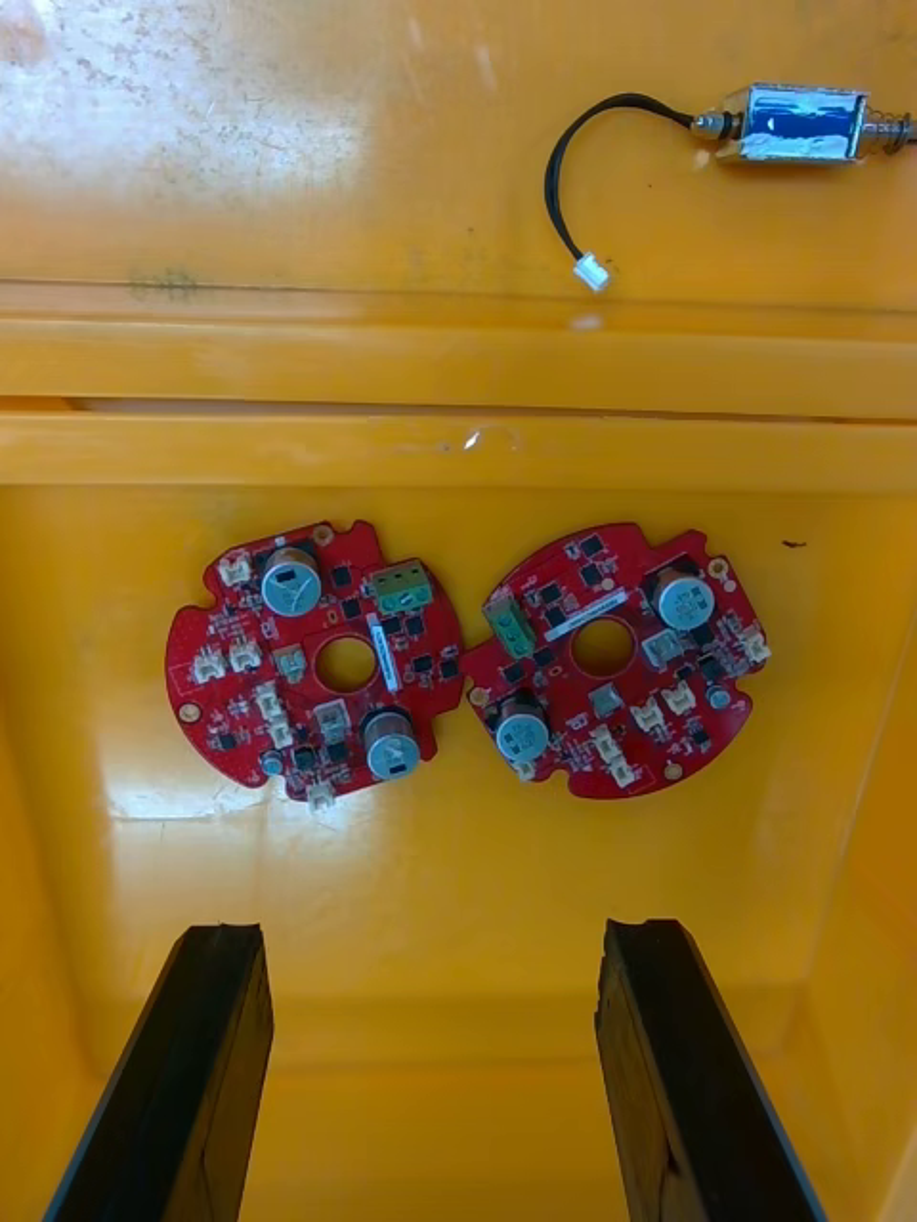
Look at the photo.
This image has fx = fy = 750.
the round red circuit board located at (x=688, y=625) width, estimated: 9.0 cm.
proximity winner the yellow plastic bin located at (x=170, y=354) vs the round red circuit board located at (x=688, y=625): The yellow plastic bin.
